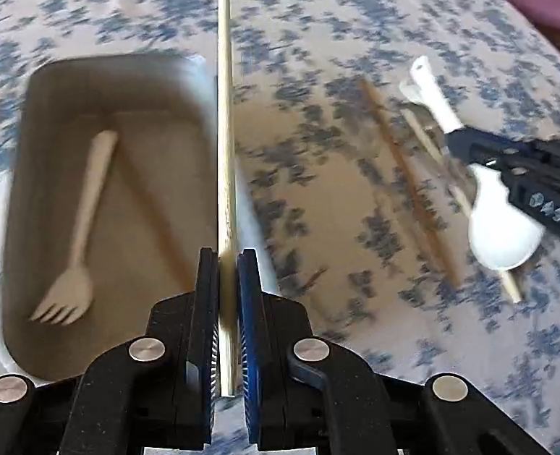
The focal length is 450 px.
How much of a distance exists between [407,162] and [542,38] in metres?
0.458

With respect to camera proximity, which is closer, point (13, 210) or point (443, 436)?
point (443, 436)

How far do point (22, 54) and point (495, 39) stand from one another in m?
0.574

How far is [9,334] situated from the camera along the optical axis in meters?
0.163

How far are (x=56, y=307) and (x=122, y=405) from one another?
0.553ft

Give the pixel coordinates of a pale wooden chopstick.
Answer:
(224, 109)

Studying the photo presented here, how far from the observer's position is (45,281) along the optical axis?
8.84 inches

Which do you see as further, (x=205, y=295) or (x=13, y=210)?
(x=13, y=210)

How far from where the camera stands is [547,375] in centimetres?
25.8

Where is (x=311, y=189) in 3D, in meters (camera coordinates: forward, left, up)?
(0.307, -0.022, 0.026)

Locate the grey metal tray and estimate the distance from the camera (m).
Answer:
(27, 167), 0.226 m

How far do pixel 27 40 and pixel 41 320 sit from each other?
28.2cm

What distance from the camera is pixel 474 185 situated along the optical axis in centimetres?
33.9

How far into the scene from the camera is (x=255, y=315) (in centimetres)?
9.5

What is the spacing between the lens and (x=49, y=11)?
365mm

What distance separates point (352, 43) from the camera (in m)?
0.426

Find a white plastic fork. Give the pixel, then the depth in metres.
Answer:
[85, 232], 0.245 metres

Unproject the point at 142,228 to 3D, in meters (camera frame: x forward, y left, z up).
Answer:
(0.260, 0.082, -0.002)

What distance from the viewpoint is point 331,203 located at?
0.303 metres
